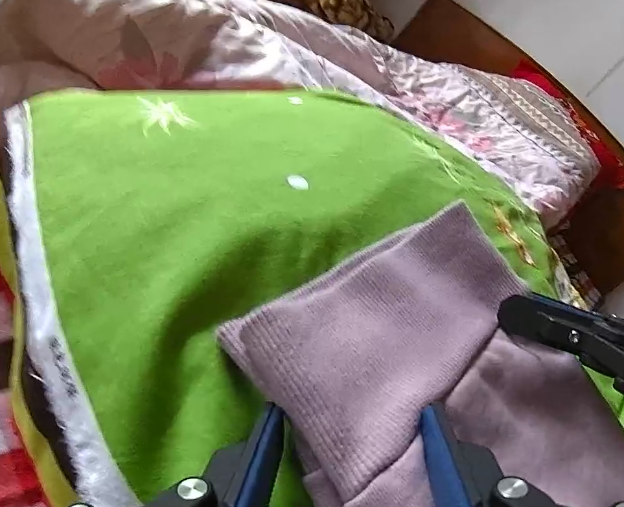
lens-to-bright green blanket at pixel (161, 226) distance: 6.2in.
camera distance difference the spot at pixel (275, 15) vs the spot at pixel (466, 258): 22.8in.
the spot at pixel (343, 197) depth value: 8.2in.
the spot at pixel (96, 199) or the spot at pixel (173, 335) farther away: The spot at pixel (96, 199).
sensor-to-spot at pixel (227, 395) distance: 4.9in.
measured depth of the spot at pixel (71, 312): 5.0in.
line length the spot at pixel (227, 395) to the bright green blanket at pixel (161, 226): 3.0in.
